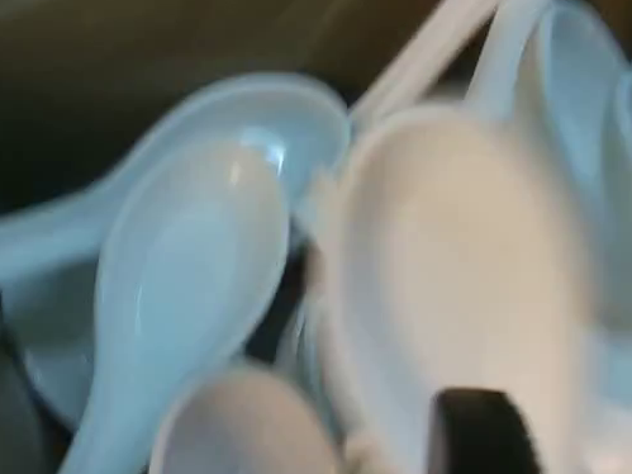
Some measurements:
* **closer to camera (the glossy white soup spoon @ (450,273) vs pixel (266,91)):** the glossy white soup spoon @ (450,273)
* **pixel (490,465) distance from viewpoint:** 101 millimeters
* **which farther pixel (399,245) vs pixel (511,470):** pixel (399,245)
* **camera-to-pixel (200,344) distance:** 207 millimeters
* **pixel (360,115) camera depth:** 251 millimeters
